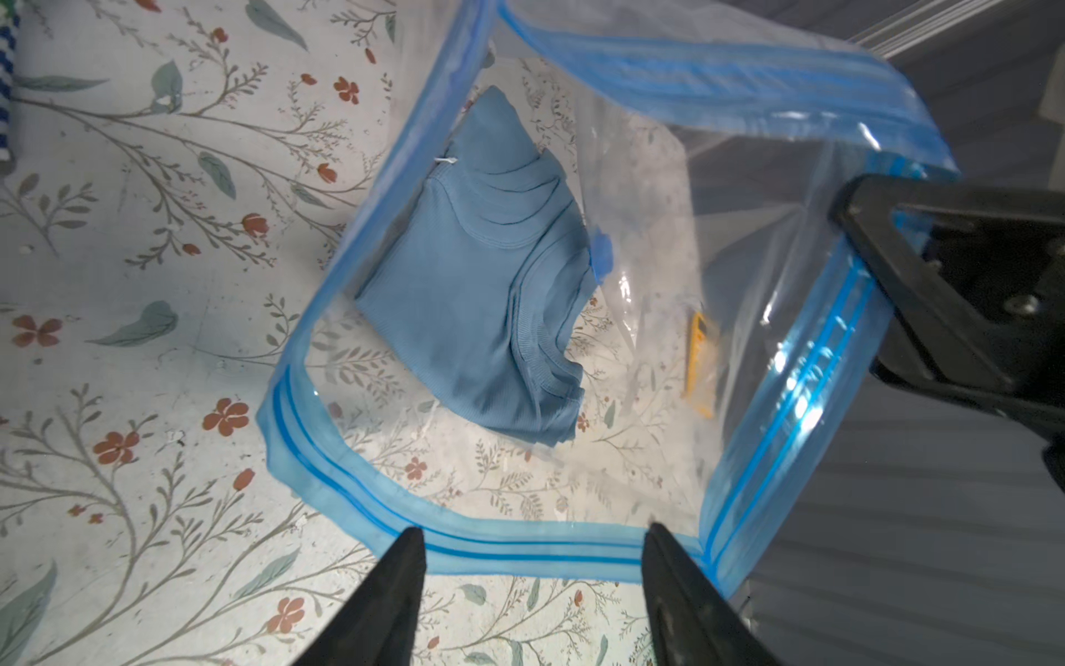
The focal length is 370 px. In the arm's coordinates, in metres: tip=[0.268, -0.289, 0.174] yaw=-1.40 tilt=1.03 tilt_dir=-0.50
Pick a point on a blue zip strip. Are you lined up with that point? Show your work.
Blue zip strip: pixel (519, 544)
Where the gripper would land, going straight down: (322, 492)
Gap right in the picture ≈ 0.150 m
Gap up in the picture ≈ -0.048 m
Picture right, in the arm's axes = (cos(yaw), sin(yaw)) = (cos(-1.40), sin(-1.40)) = (0.170, -0.985)
Picture up, in the arm's axes = (-sin(yaw), cos(yaw)) = (0.985, 0.170)
Move = gap right × picture right + gap up × picture up = 0.150 × (0.170, -0.985) + (-0.048) × (0.985, 0.170) = (-0.022, -0.156) m
Target = tip + move = (0.268, -0.289) + (-0.022, -0.156) = (0.246, -0.445) m
Length of the move = √((-0.022)² + (-0.156)²) = 0.158 m
Lined up (within 0.02 m)? 0.158 ≥ 0.02, so no
